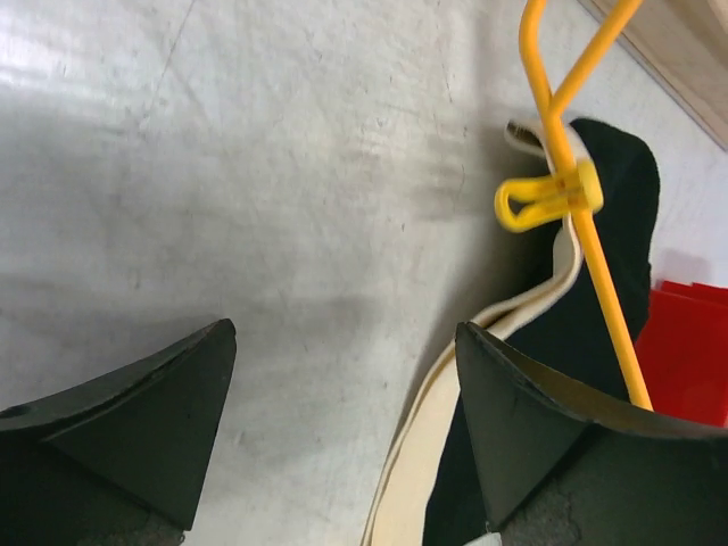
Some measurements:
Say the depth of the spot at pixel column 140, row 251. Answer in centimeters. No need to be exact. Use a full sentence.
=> The distance between the lens and the spot at pixel column 140, row 251 is 13cm.
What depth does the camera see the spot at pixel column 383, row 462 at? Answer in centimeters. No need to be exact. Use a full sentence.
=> The camera sees the spot at pixel column 383, row 462 at a depth of 22cm.
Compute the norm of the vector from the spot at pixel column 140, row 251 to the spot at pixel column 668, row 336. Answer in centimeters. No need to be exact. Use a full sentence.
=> The Euclidean distance from the spot at pixel column 140, row 251 to the spot at pixel column 668, row 336 measures 39cm.
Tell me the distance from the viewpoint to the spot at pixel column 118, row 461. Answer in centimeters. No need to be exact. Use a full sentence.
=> The spot at pixel column 118, row 461 appears at a camera distance of 8cm.
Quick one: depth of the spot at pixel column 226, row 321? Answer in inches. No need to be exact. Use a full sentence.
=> The spot at pixel column 226, row 321 lies at roughly 6in from the camera.
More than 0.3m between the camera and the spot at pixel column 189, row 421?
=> no
